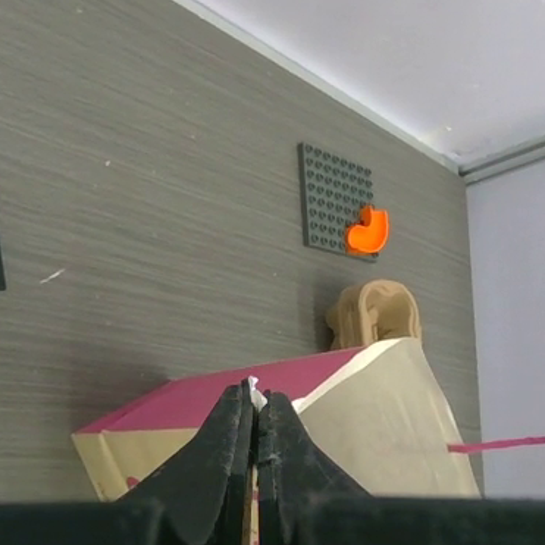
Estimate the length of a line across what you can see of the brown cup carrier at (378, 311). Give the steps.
True size ≈ 10.6 cm
Edge pixels: (326, 318), (416, 307)
Size in the image = √((416 - 326)² + (318 - 307)²) = 91 px
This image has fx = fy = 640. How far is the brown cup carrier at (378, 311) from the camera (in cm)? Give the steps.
Depth = focal length × true size / size in the image = 640 × 10.6 / 91 = 74.5 cm
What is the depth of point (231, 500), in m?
0.083
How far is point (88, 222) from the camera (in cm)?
55.0
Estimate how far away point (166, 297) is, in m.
0.593
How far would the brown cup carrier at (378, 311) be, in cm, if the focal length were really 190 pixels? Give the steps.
Depth = focal length × true size / size in the image = 190 × 10.6 / 91 = 22.1 cm
